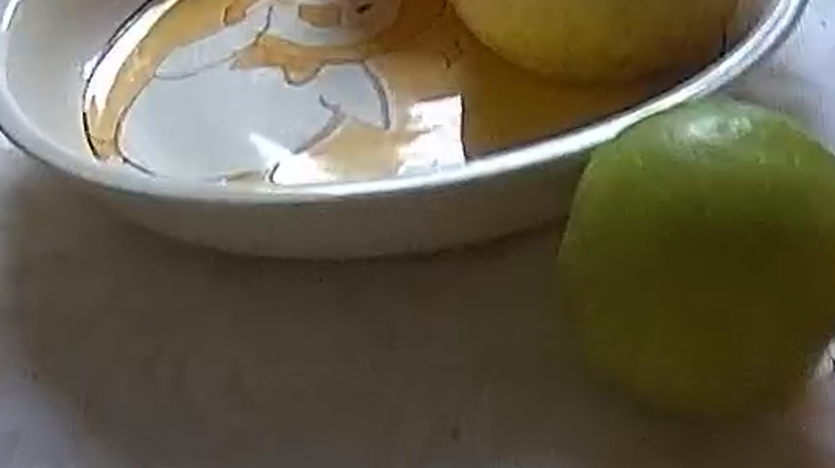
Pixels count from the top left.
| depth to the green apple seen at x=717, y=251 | 0.18 meters |
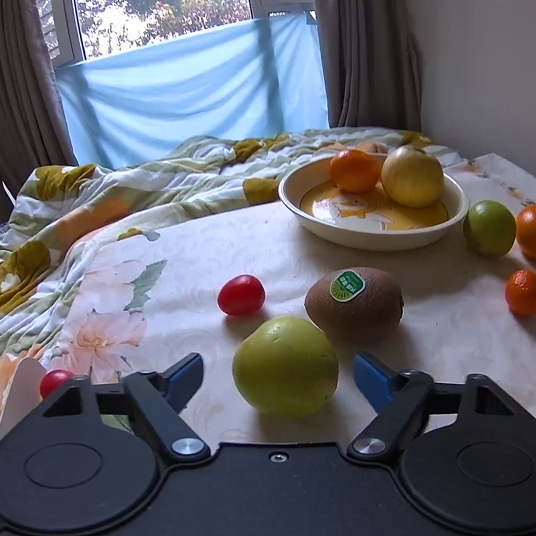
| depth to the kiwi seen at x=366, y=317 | 0.17 meters |
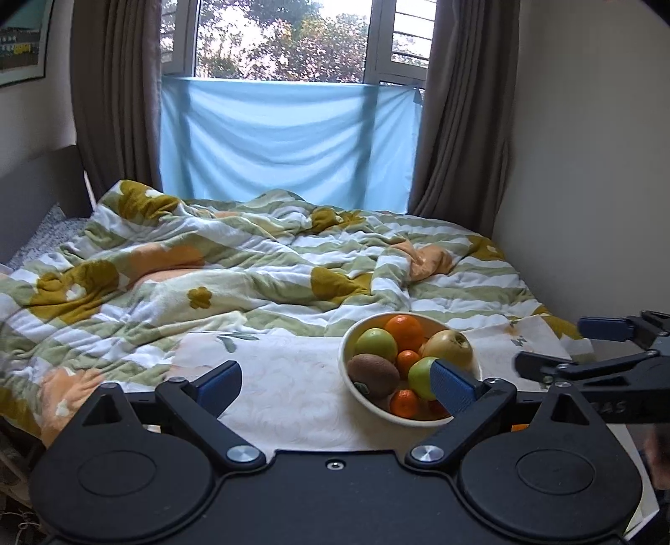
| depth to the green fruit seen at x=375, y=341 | 0.39 meters |
